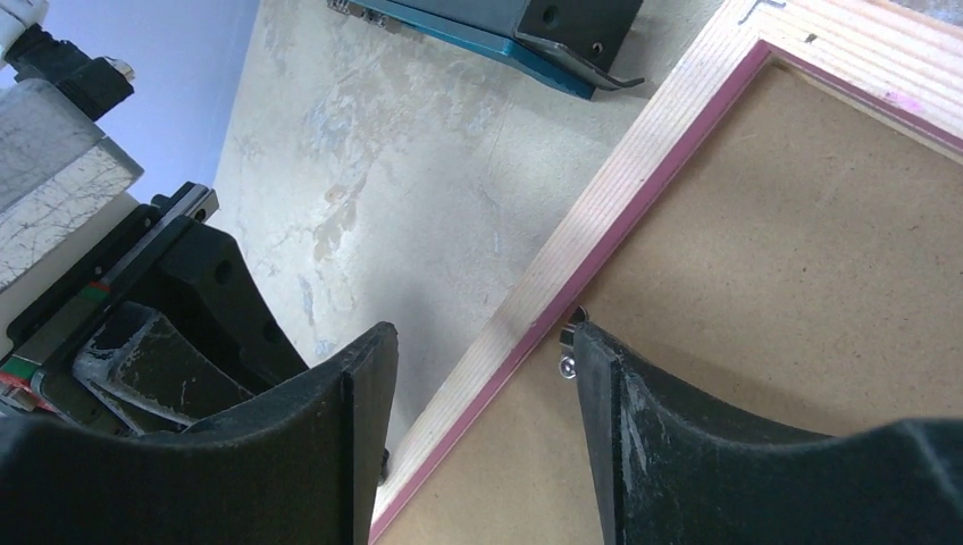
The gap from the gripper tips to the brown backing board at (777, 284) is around 80 mm.
